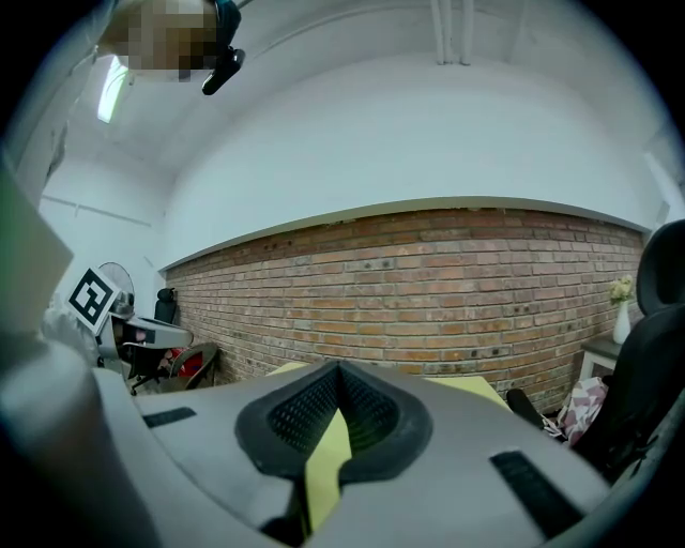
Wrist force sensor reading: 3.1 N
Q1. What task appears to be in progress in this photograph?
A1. The gripper appears to be held over or near a yellow surface, but the specific task is not clear from this photograph.

Q2. Please give distance of the point at (269, 304) from the brick wall at (428, 288). (Unit: cm) No need to be exact. Answer in JSON.
A2. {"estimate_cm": 86}

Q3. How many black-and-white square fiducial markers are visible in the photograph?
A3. One marker

Q4. The brick wall at (428, 288) or the point at (269, 304): which one is nearer the camera? Answer in JSON.
A4. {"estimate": "brick wall at (428, 288)"}

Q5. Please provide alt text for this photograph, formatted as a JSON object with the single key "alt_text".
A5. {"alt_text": "Fisheye view from a gripper-mounted camera showing a room with white upper walls, exposed brickwork below, and a vase of flowers to the right."}

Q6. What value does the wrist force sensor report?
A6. 3.1 N

Q7. Please identify which of the point at (201, 279) and the point at (442, 232) is nearest the camera. Answer in JSON.
A7. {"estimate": "point at (442, 232)"}

